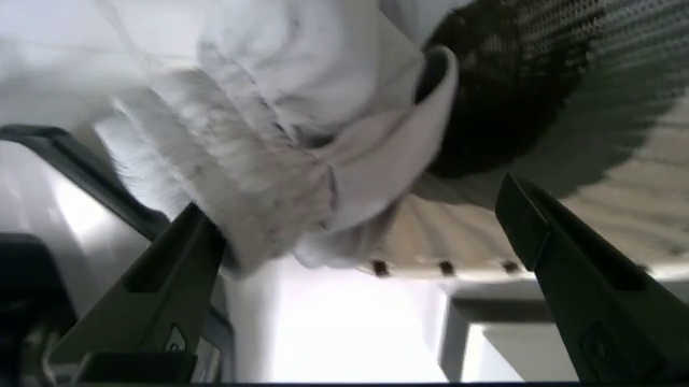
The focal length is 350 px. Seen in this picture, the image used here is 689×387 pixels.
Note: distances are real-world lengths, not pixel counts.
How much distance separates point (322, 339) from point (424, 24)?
1.902 ft

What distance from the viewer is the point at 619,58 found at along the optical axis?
0.39 metres

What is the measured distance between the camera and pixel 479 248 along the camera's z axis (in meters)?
0.19

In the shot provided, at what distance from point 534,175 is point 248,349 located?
0.58 m

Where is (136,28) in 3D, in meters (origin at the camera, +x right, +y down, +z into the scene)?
(-0.308, -0.245, 0.514)

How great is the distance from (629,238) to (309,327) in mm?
557

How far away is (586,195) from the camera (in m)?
0.29

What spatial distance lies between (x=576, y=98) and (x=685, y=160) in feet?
0.68

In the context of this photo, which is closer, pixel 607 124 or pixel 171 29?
pixel 607 124

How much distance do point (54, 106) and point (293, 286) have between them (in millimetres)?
475

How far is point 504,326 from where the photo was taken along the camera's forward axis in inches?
23.34

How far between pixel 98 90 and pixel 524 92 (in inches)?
25.86

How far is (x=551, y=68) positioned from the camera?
19.78 inches

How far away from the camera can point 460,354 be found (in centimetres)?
61.7

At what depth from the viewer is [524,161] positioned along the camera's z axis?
0.43 meters

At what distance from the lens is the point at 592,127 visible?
374mm

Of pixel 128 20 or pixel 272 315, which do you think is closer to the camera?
pixel 128 20

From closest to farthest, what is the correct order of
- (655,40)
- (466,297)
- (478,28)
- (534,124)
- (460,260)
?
1. (460,260)
2. (655,40)
3. (534,124)
4. (478,28)
5. (466,297)

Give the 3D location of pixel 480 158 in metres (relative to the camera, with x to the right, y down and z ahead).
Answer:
(0.196, -0.048, 0.493)

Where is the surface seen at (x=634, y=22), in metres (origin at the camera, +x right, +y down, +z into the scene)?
(0.328, -0.191, 0.386)

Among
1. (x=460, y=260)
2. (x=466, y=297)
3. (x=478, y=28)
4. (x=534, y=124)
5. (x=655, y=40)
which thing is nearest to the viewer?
(x=460, y=260)

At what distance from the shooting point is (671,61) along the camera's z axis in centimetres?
32.5
